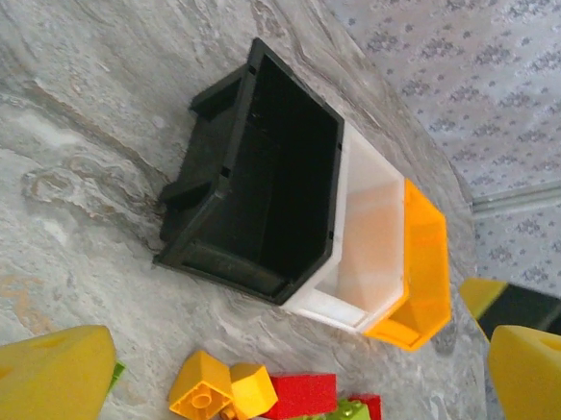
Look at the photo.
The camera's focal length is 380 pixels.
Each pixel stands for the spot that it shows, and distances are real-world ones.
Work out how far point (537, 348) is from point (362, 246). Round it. Around 0.36 m.
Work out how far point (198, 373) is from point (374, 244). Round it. Around 0.24 m.
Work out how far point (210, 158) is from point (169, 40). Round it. Around 0.14 m.
